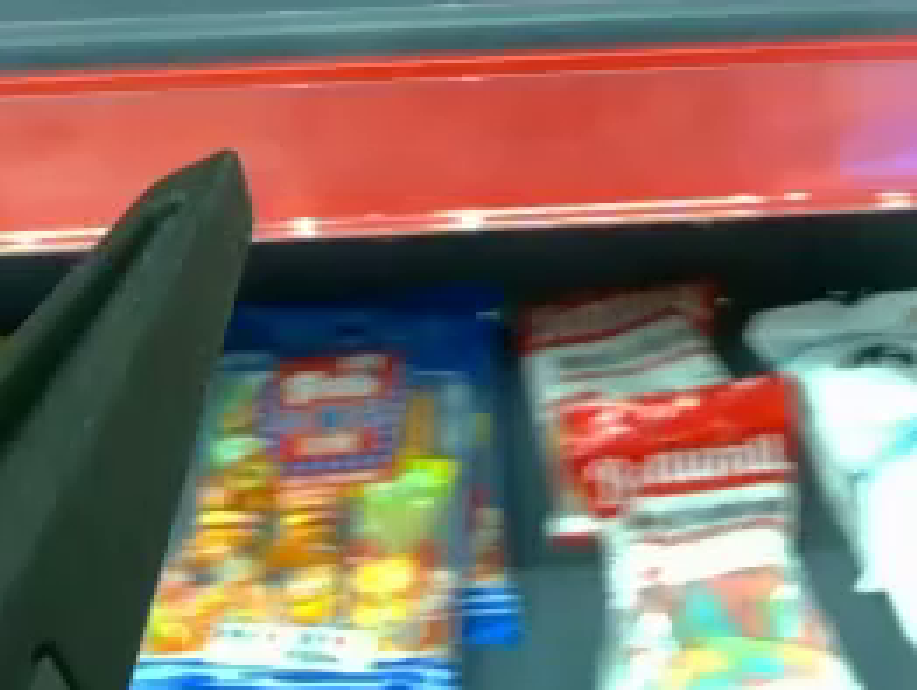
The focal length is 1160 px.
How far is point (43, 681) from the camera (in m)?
0.080
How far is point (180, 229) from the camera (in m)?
0.114
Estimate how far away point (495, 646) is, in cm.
50.3
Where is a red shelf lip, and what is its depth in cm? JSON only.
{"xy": [400, 145], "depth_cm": 23.1}
